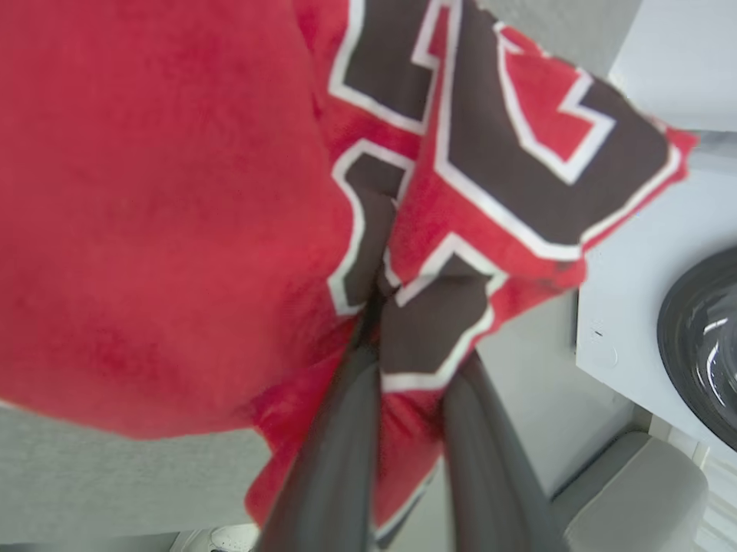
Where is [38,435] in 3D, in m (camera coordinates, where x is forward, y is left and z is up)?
(0.133, 0.112, -0.054)

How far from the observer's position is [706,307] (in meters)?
0.649

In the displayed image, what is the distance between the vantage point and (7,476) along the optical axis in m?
0.130

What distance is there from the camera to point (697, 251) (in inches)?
25.43

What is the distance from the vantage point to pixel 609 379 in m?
0.973

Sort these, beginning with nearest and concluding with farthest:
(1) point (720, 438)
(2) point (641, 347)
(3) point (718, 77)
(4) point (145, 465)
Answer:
1. (4) point (145, 465)
2. (3) point (718, 77)
3. (1) point (720, 438)
4. (2) point (641, 347)

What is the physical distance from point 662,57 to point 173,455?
32.50 inches

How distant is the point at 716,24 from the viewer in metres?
0.447

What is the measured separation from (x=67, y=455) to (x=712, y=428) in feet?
3.333

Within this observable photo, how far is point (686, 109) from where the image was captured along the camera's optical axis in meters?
0.633

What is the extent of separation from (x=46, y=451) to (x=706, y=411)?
102.5 centimetres

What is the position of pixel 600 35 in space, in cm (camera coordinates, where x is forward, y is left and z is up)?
(19.7, -13.2, 13.8)

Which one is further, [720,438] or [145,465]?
[720,438]

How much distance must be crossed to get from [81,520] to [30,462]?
0.128 feet

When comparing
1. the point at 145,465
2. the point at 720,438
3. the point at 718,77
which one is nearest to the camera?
the point at 145,465

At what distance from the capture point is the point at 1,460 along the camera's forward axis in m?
0.127

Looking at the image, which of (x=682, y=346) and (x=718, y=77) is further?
(x=682, y=346)

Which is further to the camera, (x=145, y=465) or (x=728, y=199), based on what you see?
(x=728, y=199)

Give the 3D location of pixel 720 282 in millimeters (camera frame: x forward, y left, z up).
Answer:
(601, -630, -12)

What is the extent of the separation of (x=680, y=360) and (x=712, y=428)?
0.486 ft

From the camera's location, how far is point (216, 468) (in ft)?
0.569

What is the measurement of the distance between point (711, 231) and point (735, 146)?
0.503 feet

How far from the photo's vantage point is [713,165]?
58.7cm
